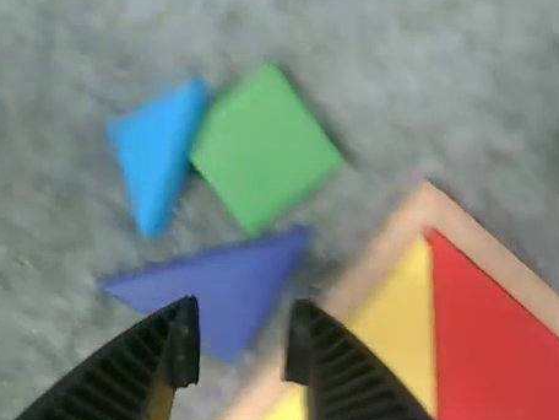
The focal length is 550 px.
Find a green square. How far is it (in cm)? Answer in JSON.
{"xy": [264, 147], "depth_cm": 16.1}
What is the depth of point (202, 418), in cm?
17.8
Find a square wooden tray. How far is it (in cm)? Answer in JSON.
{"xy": [378, 243], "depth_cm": 16.8}
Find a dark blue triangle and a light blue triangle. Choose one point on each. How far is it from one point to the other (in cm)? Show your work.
Dark blue triangle: pixel (218, 286), depth ≈ 16.7 cm
Light blue triangle: pixel (156, 150), depth ≈ 15.6 cm
Offset in the image plane ≈ 4.3 cm
Depth offset = 16.7 - 15.6 = 1.1 cm
Distance = √(offset in the image plane² + depth offset²) = √(4.3² + 1.1²) = 4.4 cm
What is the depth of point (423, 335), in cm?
17.3
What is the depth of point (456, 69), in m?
0.168
